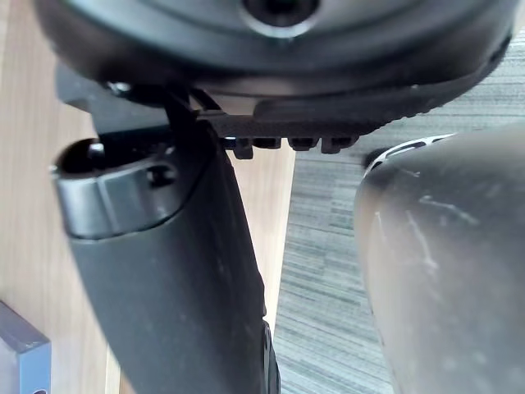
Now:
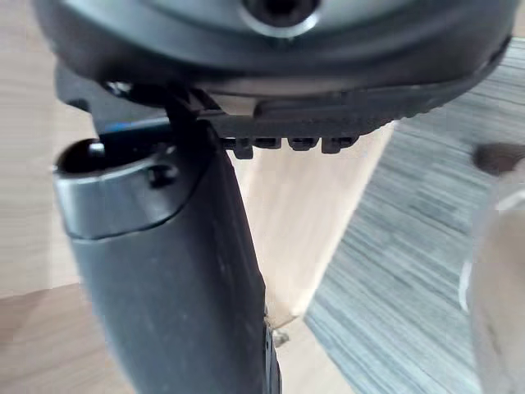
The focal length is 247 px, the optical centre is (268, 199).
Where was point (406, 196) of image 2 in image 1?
[324, 216]
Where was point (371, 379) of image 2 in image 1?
out of view
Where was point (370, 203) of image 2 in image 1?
[296, 233]
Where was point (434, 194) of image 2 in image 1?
[345, 208]
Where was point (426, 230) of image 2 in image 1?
[351, 242]
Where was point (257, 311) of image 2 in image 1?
on the gripper
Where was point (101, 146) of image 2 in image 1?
on the gripper
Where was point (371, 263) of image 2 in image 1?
[316, 293]
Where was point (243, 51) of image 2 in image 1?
on the gripper
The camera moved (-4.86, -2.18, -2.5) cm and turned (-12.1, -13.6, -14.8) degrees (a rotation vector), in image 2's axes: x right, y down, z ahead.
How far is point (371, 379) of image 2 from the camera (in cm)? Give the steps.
Same point in image 1: out of view, so can't triangulate
Depth by eye ≈ 67.7 cm
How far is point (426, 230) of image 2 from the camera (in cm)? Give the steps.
Same point in image 1: (351, 242)
Lens distortion: small
Corrected for the turn = (351, 242) rotated by (12.1, 13.6, 14.8) degrees = (411, 221)
Disparity in x = 411 - 426 = -15 px
Pixels from centre = 411 - 268 = 143 px
Depth = (focal length × move right - pixels from centre × move ahead) / disparity = (247 × (-4.86) - 143 × (-2.5)) / (-15) = (-1200.42 - (-357.5)) / (-15) = -842.92 / (-15) = 56.2 cm
